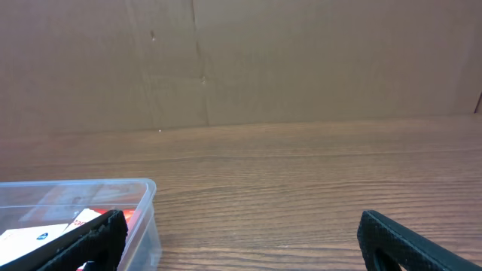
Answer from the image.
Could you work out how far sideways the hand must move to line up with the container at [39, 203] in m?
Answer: About 0.246m left.
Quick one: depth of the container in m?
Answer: Roughly 0.297m from the viewpoint.
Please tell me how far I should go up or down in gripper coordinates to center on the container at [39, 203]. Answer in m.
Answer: It's 0.129m down.
